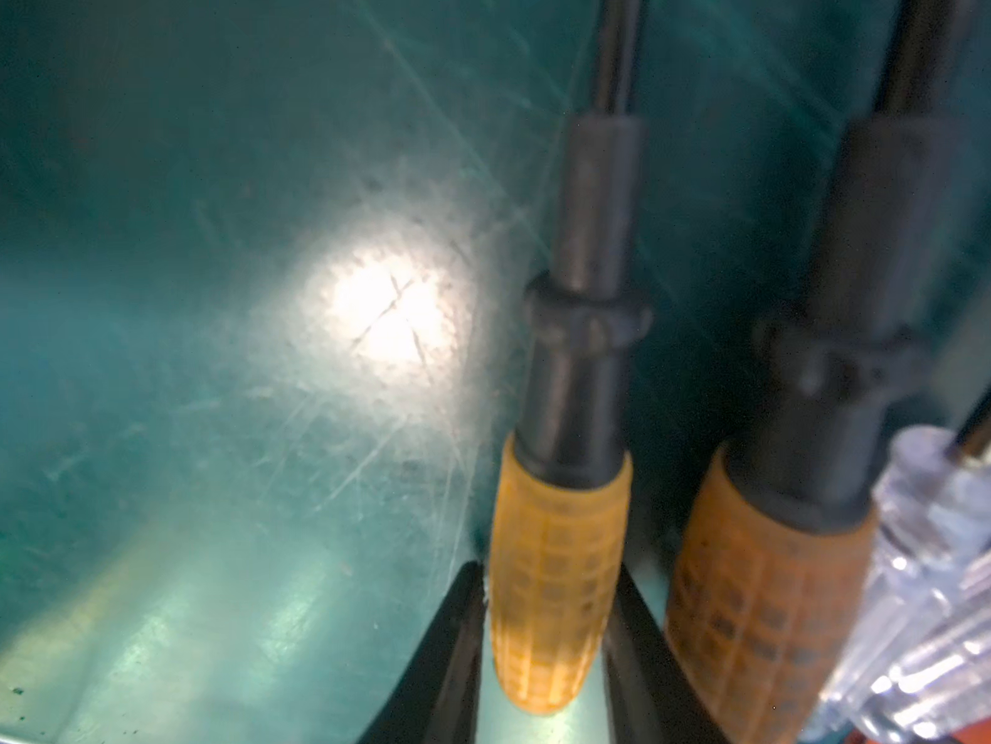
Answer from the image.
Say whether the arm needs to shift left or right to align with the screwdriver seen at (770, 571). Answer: right
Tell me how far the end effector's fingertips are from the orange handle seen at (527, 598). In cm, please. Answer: 2.7 centimetres
